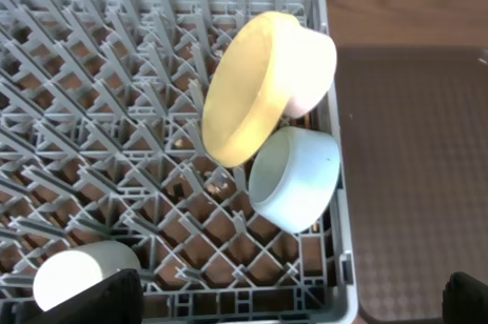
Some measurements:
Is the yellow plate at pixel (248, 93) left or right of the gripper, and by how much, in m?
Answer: 0.046 m to the left
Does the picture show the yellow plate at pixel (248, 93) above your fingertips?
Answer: yes
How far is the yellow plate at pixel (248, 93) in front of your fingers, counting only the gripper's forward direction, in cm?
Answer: 26.7 cm
